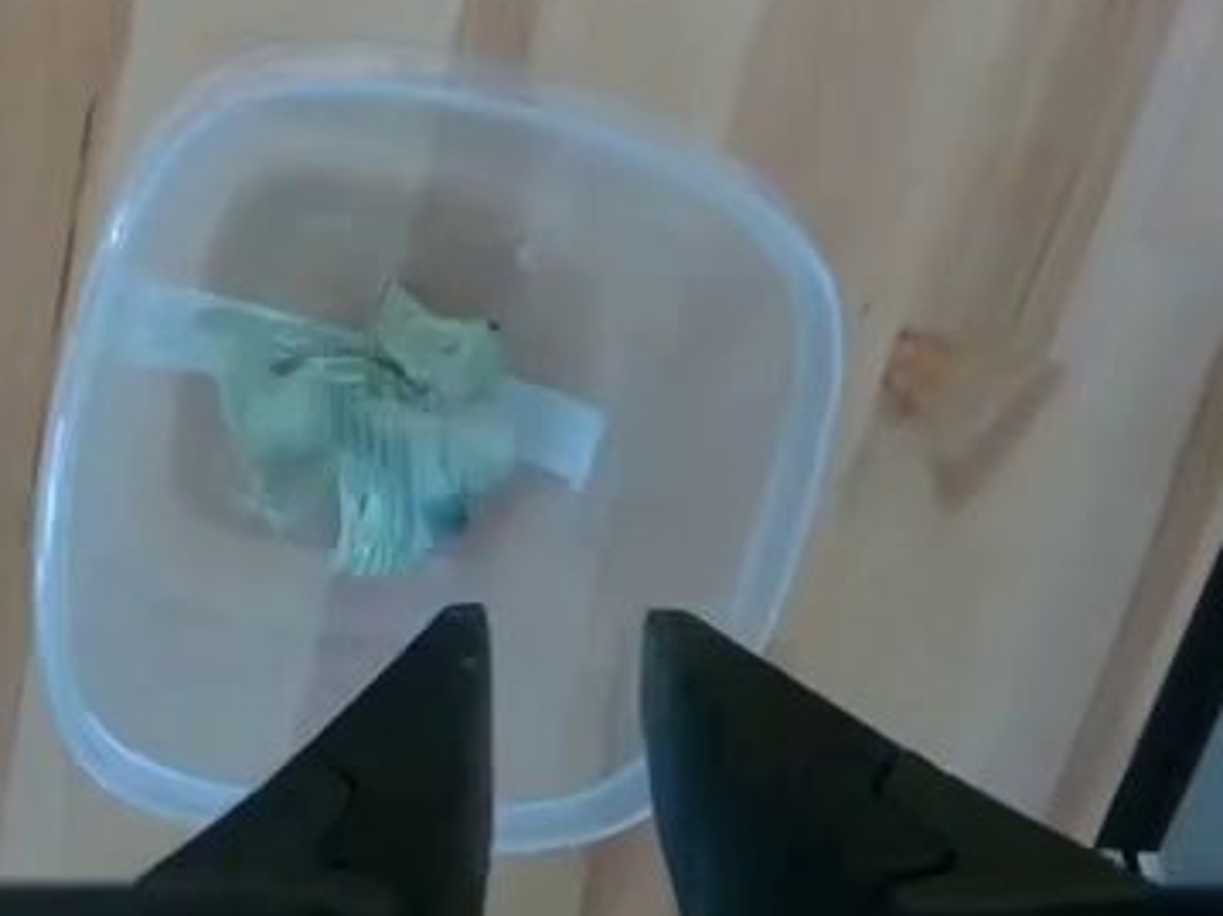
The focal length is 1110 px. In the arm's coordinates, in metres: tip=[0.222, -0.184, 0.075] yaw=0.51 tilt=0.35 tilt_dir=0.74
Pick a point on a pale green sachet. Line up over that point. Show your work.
Pale green sachet: pixel (366, 413)
Spot straight below the gripper: (397, 483)
Offset right in the image: about -0.004 m
Offset up in the image: about 0.011 m
Image right, in the arm's axes = (cos(yaw), sin(yaw)) = (cos(0.51), sin(0.51)) = (0.873, 0.488)
Image up, in the arm's axes = (-sin(yaw), cos(yaw)) = (-0.488, 0.873)
Move = offset right * image right + offset up * image up = -0.004 * (0.873, 0.488) + 0.011 * (-0.488, 0.873) = (-0.009, 0.008) m
New position = tip + move = (0.222, -0.184) + (-0.009, 0.008) = (0.213, -0.176) m
Distance to move = sqrt((-0.009)^2 + 0.008^2) = 0.012 m
Lined up to begin with (within 0.02 m)? 0.012 < 0.02, so yes
